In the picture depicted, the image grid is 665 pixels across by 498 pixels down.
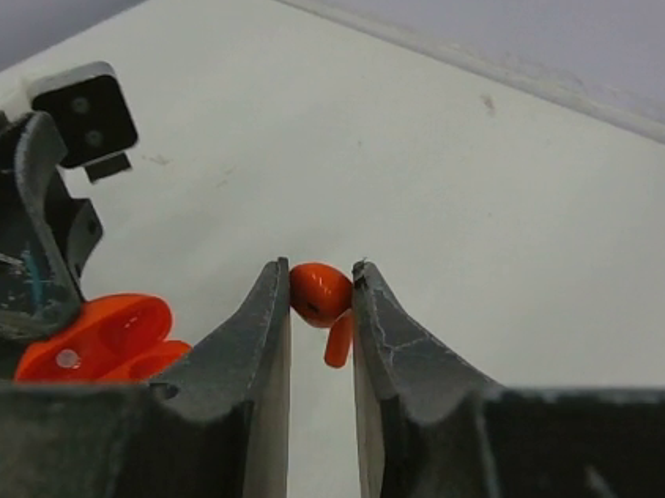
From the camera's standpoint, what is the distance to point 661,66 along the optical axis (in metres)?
0.465

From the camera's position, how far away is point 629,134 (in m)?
0.505

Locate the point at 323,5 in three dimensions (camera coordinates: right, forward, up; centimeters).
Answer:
(-1.0, 66.7, 27.1)

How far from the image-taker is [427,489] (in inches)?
2.13

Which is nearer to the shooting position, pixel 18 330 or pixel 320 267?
pixel 320 267

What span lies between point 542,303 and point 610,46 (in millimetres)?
230

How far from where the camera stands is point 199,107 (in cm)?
57.5

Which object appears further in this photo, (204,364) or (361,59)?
(361,59)

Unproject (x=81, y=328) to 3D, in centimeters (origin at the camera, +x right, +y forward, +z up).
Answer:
(-7.2, 17.8, -2.3)

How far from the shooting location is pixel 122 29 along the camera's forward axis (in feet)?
2.268

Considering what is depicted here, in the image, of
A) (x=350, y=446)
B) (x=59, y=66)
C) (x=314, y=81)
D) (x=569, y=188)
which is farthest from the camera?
(x=59, y=66)

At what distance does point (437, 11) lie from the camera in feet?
1.883

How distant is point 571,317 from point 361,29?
0.394 m

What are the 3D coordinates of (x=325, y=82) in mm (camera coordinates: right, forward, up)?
(-7, 588, 162)

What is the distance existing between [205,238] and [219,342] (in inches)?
14.76

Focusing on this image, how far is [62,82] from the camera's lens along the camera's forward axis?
282 millimetres

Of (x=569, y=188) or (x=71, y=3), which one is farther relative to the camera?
(x=71, y=3)

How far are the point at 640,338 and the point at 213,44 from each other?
0.501 meters

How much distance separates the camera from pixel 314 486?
1.099 ft

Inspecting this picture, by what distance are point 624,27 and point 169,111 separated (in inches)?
15.77

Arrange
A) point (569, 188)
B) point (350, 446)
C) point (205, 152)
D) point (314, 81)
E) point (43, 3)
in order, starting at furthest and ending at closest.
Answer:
1. point (43, 3)
2. point (314, 81)
3. point (205, 152)
4. point (569, 188)
5. point (350, 446)

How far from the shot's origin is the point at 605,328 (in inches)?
15.16

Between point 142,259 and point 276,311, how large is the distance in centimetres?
36.5
